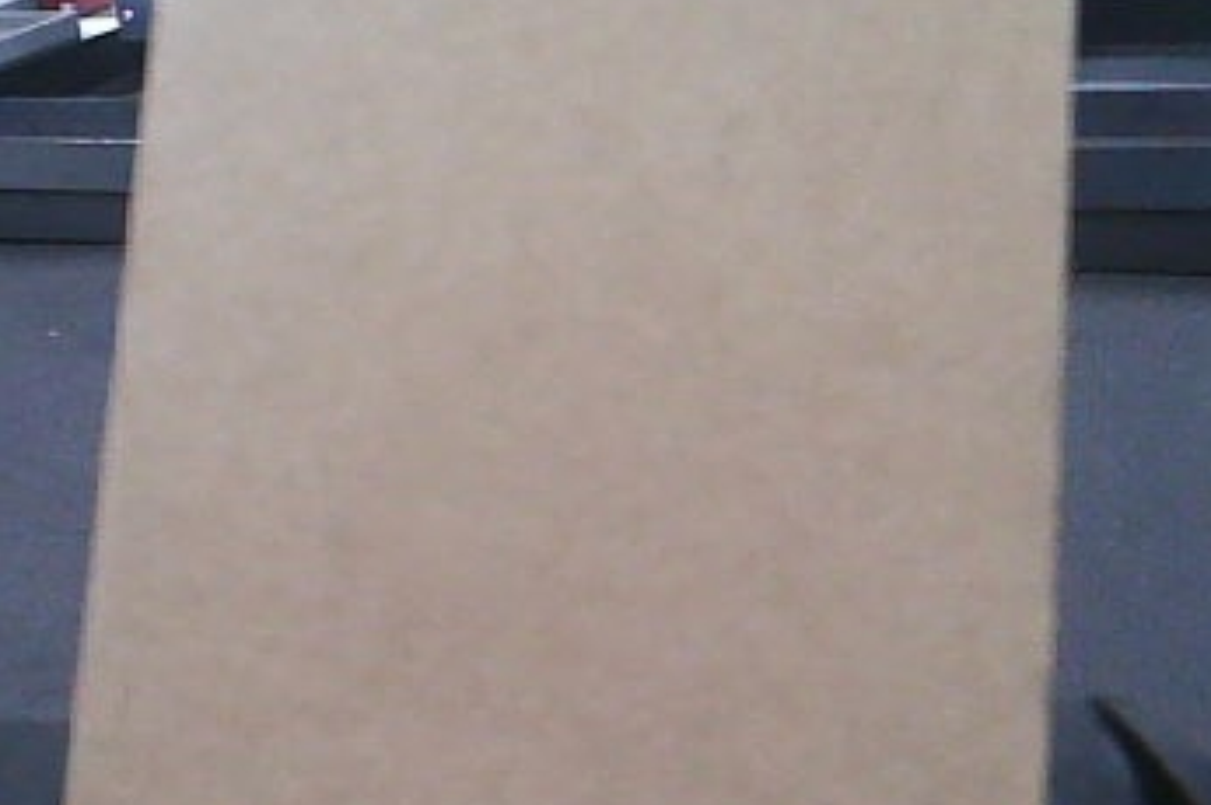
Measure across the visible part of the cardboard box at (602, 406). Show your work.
True span ≈ 4.7 cm
Edge pixels: (113, 389), (1057, 423)
Span in the image = √((1057 − 113)² + (423 − 389)²) = 945 px
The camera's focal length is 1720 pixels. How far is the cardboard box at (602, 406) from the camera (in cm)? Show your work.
Distance = focal length × true span ÷ span in the image = 1720 × 4.7 ÷ 945 = 8.6 cm
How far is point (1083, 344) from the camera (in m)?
0.911
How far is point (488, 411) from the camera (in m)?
0.087
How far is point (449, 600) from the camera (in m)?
0.086
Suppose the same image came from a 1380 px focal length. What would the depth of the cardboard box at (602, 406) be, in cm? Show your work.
Distance = focal length × true span ÷ span in the image = 1380 × 4.7 ÷ 945 = 6.9 cm
